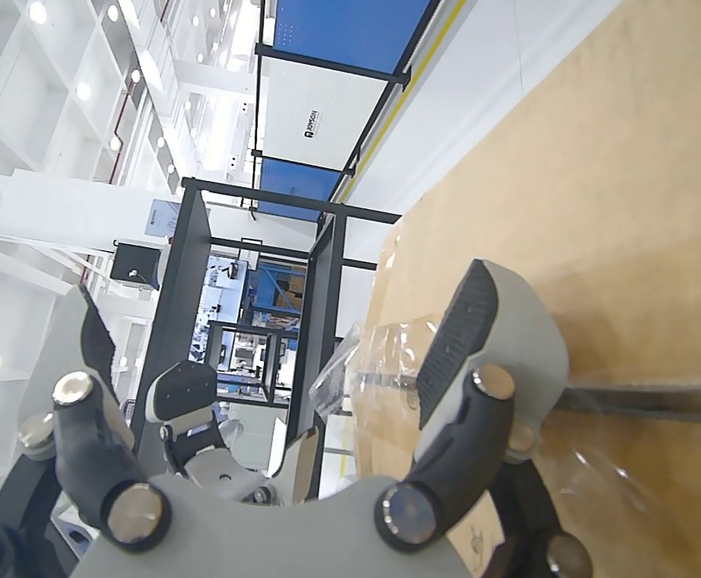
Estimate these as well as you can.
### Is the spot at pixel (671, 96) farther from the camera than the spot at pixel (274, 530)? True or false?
true

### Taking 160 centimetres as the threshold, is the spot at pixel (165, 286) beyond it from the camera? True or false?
false

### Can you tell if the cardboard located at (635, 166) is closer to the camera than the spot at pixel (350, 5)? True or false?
true

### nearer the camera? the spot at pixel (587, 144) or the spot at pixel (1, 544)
The spot at pixel (1, 544) is nearer the lens.

